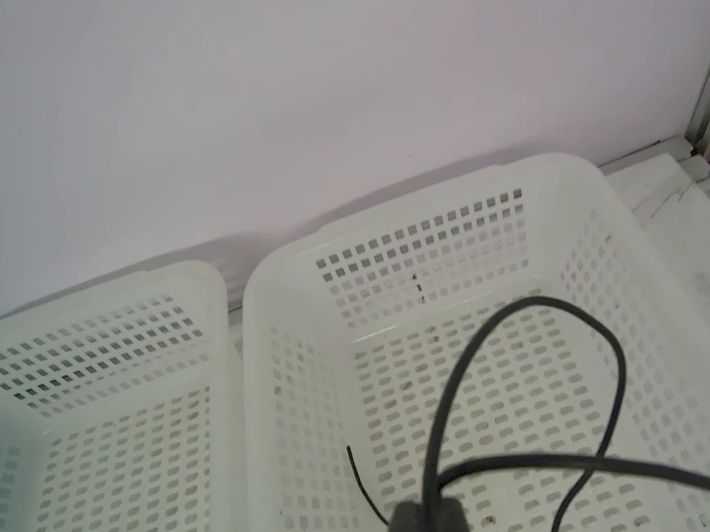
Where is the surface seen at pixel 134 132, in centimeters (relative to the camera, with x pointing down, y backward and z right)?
(-8.1, -31.7, -13.8)

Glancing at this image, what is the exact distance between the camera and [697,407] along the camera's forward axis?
0.742 ft

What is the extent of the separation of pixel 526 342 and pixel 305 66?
9.80 inches

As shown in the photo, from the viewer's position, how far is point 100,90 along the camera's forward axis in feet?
0.963

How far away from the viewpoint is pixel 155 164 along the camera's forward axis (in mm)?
338

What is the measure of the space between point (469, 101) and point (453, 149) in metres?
0.043

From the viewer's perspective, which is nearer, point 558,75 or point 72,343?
point 558,75

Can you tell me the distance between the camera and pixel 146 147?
0.326 m

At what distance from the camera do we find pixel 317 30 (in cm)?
28.7

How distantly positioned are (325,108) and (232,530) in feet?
0.825

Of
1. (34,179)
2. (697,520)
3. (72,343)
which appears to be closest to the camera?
(697,520)

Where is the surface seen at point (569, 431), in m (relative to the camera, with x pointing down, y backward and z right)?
(0.110, -0.302, 0.153)

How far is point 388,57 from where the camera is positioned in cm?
30.8

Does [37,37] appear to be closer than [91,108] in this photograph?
Yes

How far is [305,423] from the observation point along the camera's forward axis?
0.311m

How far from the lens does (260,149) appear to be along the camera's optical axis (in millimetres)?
343

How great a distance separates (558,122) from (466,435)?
0.266 m

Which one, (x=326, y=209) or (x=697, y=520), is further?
(x=326, y=209)

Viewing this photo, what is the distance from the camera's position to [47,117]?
300 millimetres

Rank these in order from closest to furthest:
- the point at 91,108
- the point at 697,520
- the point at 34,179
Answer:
the point at 697,520, the point at 91,108, the point at 34,179

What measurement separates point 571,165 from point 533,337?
0.129 meters

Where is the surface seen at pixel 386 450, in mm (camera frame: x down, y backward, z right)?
(129, -338, 26)

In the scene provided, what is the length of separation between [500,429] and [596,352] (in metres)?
0.090
